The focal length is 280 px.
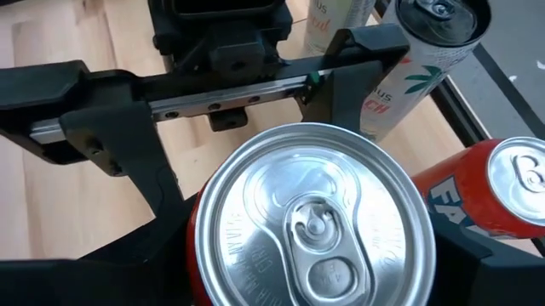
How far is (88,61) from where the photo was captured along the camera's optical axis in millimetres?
382

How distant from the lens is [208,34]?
4.38 inches

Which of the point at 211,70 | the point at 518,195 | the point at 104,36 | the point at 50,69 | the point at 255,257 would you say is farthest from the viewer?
the point at 104,36

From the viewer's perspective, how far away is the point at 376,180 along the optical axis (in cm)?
6.9

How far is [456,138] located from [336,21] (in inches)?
7.63

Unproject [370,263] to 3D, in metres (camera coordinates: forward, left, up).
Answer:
(0.062, -0.022, -0.025)

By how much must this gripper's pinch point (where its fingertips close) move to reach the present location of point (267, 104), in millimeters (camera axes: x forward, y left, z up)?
(205, 15, 75)

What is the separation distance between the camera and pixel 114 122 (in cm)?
9.6

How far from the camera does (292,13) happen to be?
412mm

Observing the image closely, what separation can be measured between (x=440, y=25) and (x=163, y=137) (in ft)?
1.007

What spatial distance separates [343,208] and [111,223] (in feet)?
1.071

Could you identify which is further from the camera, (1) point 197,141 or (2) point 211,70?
(1) point 197,141

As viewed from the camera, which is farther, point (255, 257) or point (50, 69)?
point (50, 69)

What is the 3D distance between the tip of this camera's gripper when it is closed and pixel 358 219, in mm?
46

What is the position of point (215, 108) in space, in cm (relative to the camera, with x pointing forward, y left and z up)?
(13.3, 2.8, 2.3)

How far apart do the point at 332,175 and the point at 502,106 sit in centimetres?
168.4

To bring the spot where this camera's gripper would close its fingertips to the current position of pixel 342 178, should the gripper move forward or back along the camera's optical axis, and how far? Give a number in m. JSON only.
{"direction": "back", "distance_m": 0.041}

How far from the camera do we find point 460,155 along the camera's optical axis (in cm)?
19.3

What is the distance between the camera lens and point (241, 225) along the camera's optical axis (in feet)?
0.209

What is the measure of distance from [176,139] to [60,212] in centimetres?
15.4

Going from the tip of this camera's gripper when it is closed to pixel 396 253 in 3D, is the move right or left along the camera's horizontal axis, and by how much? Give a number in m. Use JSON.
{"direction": "right", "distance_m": 0.018}

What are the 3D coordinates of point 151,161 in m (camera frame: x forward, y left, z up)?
(0.103, 0.045, -0.002)

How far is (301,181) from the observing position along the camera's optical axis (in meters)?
0.068

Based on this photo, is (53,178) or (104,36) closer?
(53,178)

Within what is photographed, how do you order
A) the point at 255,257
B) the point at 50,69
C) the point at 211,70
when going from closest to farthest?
the point at 255,257, the point at 50,69, the point at 211,70

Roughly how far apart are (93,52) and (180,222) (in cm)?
41.7

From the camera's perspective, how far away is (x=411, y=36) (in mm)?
163
